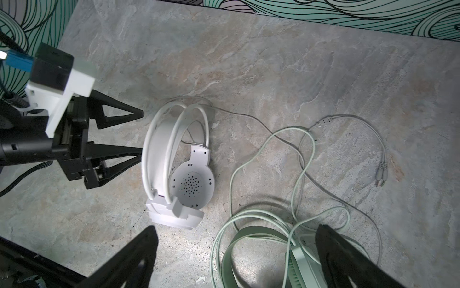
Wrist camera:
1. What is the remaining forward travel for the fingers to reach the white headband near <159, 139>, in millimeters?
131 millimeters.
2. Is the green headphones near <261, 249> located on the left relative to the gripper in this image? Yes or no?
No.
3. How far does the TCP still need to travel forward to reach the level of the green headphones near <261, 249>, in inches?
5.8 inches.
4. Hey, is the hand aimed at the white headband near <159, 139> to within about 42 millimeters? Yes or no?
No.
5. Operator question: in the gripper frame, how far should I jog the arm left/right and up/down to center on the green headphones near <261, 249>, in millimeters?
Right: 55 millimeters, down: 256 millimeters.
